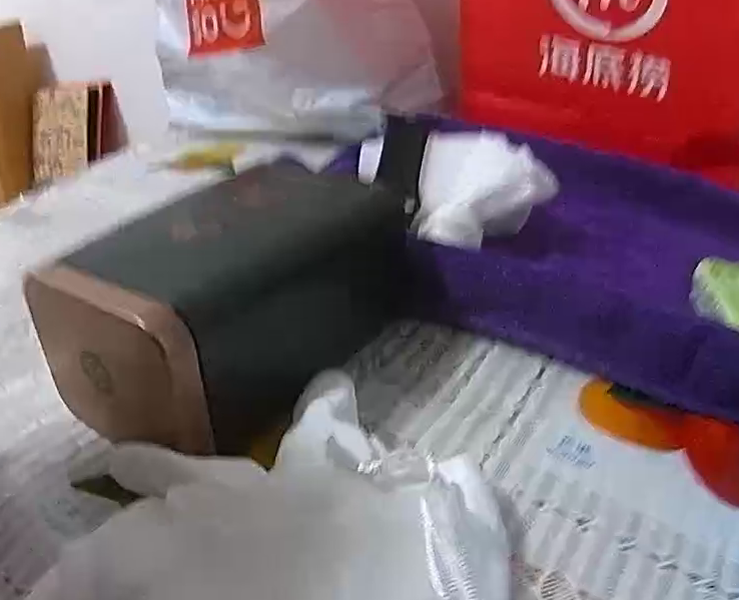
the tabletop seen at (x=598, y=433) depth (from camera): 20.8cm
measured depth of point (x=533, y=248): 32.3cm
far object point (x=3, y=509) vs point (x=128, y=184): point (x=128, y=184)
Euclidean the tabletop seen at (x=598, y=433)–point (x=533, y=248): 13.7cm
point (x=445, y=301)–point (x=128, y=184) distance: 29.4cm
line length point (x=412, y=502) to point (x=488, y=478): 4.2cm
range point (x=3, y=509) to point (x=72, y=322): 6.8cm
